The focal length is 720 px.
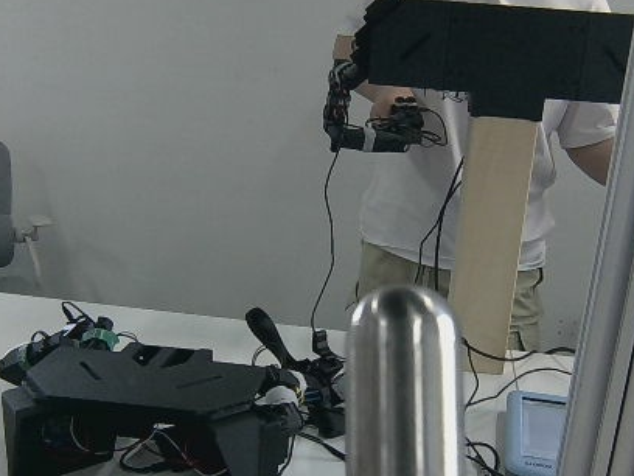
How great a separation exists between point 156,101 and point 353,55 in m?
1.527

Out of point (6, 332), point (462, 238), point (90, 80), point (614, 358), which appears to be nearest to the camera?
point (614, 358)

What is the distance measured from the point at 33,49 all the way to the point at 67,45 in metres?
0.120

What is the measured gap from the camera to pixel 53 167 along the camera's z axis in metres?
2.600

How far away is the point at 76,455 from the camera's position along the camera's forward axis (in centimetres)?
82.0

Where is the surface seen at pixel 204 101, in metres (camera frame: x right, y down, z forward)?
(-0.371, -0.448, 2.448)

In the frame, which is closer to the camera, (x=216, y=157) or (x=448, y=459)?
(x=448, y=459)

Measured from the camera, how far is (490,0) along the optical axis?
139.4cm

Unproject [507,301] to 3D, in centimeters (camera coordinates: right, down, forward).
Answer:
(28.9, 9.5, 108.2)

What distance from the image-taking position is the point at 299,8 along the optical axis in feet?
7.608

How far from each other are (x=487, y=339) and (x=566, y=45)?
17.35 inches

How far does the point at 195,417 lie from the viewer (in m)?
0.719

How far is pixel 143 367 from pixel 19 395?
12.7 centimetres

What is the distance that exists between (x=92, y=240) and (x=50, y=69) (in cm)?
59.7

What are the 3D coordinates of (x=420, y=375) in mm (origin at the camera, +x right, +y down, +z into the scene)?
(17, 22, 115)

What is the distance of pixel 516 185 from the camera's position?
1.041 meters

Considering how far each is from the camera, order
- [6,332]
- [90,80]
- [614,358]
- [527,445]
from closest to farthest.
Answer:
1. [614,358]
2. [527,445]
3. [6,332]
4. [90,80]

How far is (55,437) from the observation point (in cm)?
80.4

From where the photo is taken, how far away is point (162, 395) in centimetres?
74.3

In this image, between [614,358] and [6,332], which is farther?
[6,332]

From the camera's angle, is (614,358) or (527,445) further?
(527,445)

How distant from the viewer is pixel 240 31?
2.366m
